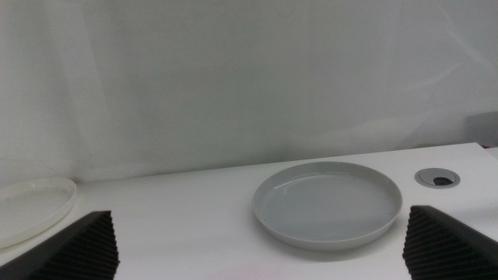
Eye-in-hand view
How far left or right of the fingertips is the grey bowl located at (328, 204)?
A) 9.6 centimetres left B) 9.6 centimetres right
B
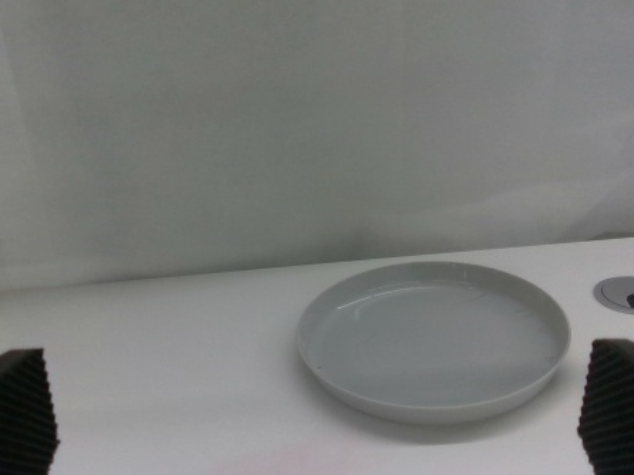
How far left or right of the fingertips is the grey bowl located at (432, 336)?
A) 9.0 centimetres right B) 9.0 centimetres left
A
